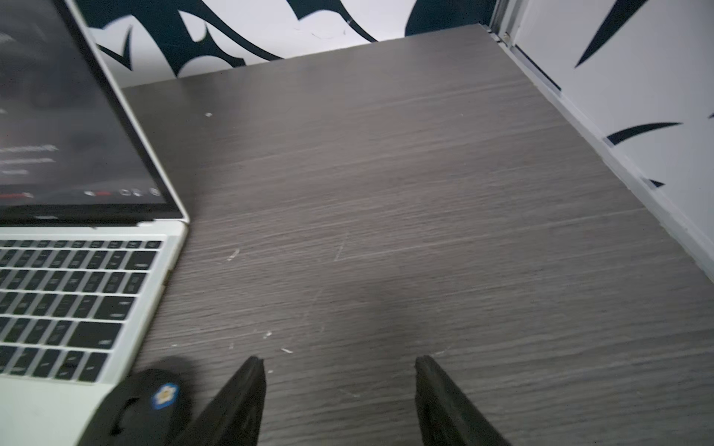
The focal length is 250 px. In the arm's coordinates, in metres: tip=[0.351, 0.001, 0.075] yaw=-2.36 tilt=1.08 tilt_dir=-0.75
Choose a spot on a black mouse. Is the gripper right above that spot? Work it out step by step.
Black mouse: at (142, 414)
Spot straight below the gripper: (355, 386)
Gap right in the image ≈ -0.126 m
Gap up in the image ≈ -0.015 m
Image right, in the arm's axes = (cos(yaw), sin(yaw)) = (cos(-2.36), sin(-2.36)) = (-0.710, -0.704)
Image up, in the arm's axes = (-sin(yaw), cos(yaw)) = (0.704, -0.710)
Move = gap right × image right + gap up × image up = -0.126 × (-0.710, -0.704) + (-0.015) × (0.704, -0.710) = (0.079, 0.099) m
New position = tip + move = (0.351, 0.001) + (0.079, 0.099) = (0.430, 0.100) m
Length of the move = √(0.079² + 0.099²) = 0.127 m
Lined up (within 0.02 m)? 0.127 ≥ 0.02, so no
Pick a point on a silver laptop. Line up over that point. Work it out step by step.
Silver laptop: at (95, 219)
Spot straight below the gripper: (355, 386)
Gap right in the image ≈ -0.240 m
Gap up in the image ≈ 0.124 m
Image right, in the arm's axes = (cos(yaw), sin(yaw)) = (cos(-2.36), sin(-2.36)) = (-0.710, -0.704)
Image up, in the arm's axes = (-sin(yaw), cos(yaw)) = (0.704, -0.710)
Move = gap right × image right + gap up × image up = -0.240 × (-0.710, -0.704) + 0.124 × (0.704, -0.710) = (0.258, 0.081) m
New position = tip + move = (0.351, 0.001) + (0.258, 0.081) = (0.609, 0.082) m
Length of the move = √(0.258² + 0.081²) = 0.270 m
Lined up before the move (within 0.02 m)? 0.270 ≥ 0.02, so no
